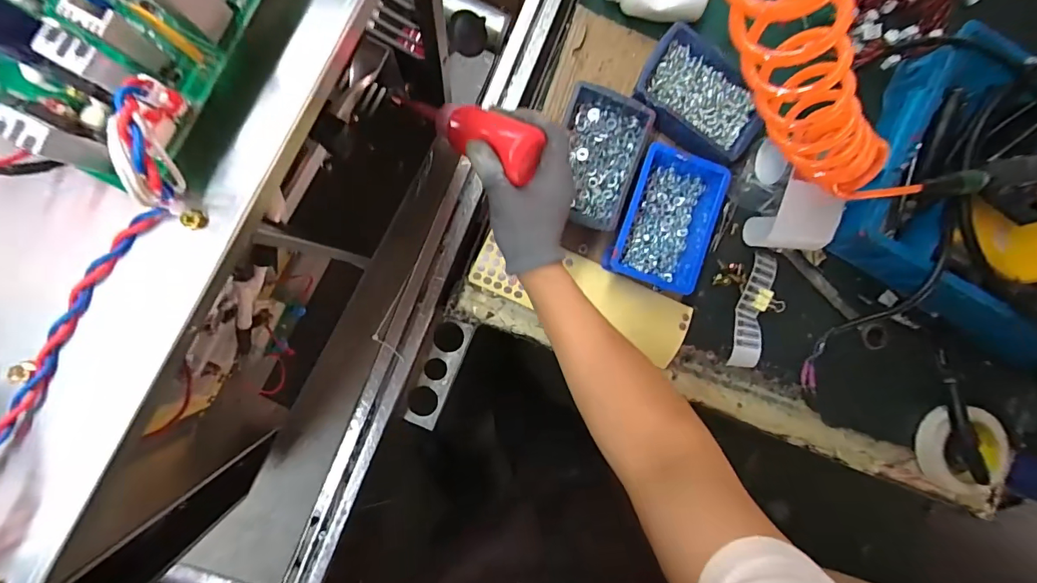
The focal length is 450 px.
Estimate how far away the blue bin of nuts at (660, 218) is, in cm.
50.8
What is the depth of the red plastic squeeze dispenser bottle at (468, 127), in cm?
37.8
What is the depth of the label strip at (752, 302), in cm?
54.1
